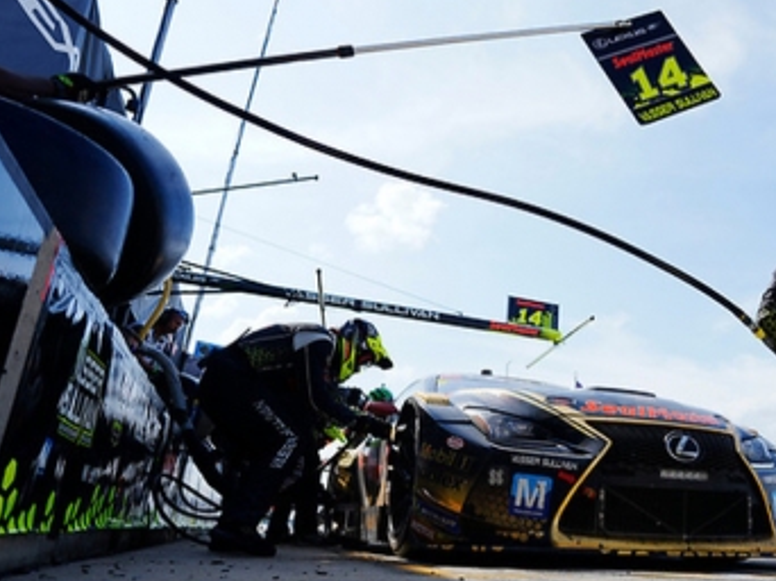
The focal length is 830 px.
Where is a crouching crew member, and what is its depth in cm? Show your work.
Location: (280, 414)
Edge pixels: (212, 550), (350, 321)
Size in pixels = √((350 - 212)² + (550 - 321)²) = 267 px
Real size ≈ 137.4 cm
Depth = focal length · real size / size in pixels = 830 · 137.4 / 267 = 427.1 cm
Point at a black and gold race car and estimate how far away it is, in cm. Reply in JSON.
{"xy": [566, 475], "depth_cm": 370.2}
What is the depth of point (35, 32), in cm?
501.1
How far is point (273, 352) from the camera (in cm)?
430.4
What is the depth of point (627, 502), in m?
3.742
